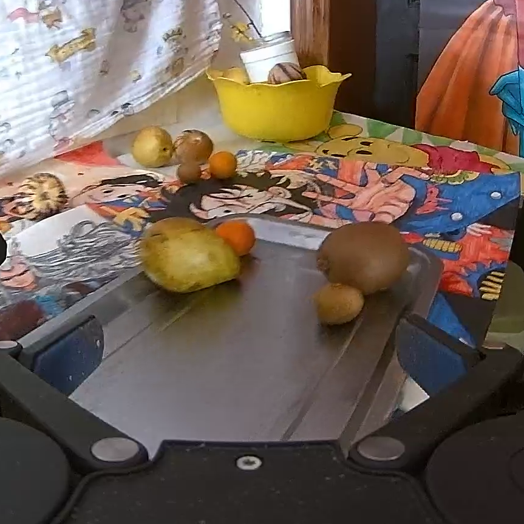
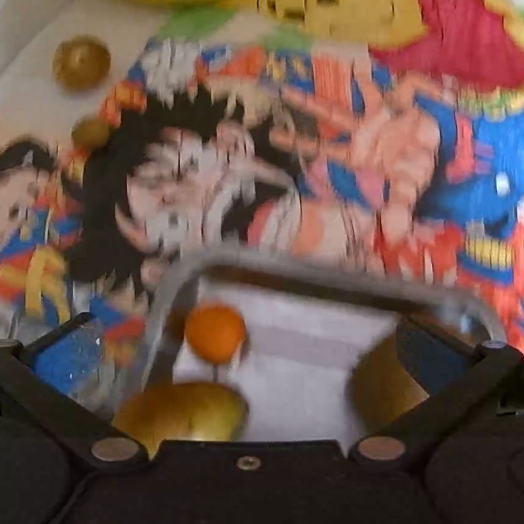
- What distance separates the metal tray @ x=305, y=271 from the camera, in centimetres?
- ~25.0 cm.
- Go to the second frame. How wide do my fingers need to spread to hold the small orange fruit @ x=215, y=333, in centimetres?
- ~3.3 cm.
